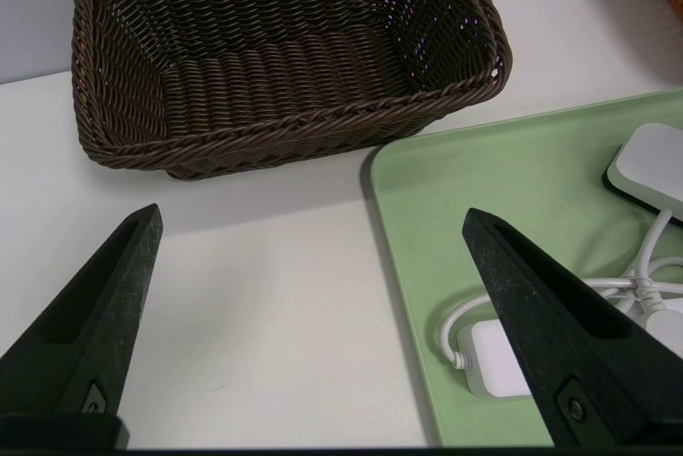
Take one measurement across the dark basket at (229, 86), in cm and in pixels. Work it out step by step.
Physical size: about 29.0 cm
Edges: (73, 89), (501, 89)
Size in pixels = 501 - 73 = 428 px
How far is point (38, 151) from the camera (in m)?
0.401
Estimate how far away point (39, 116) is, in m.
0.418
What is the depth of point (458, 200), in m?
0.336
